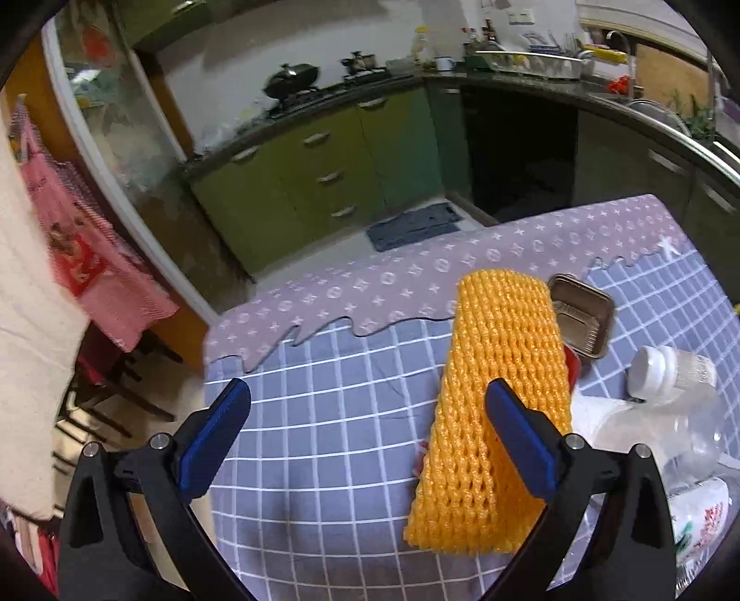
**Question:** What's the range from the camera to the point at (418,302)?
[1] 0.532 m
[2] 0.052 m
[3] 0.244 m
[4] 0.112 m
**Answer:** 3

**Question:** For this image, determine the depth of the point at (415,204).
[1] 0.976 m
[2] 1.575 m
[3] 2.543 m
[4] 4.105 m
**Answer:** 2

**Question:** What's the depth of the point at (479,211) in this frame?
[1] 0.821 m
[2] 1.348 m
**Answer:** 2

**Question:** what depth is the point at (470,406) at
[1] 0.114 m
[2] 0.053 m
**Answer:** 1

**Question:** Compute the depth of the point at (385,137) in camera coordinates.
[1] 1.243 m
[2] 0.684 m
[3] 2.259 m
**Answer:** 1

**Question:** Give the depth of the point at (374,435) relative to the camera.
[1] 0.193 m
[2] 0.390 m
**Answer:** 1

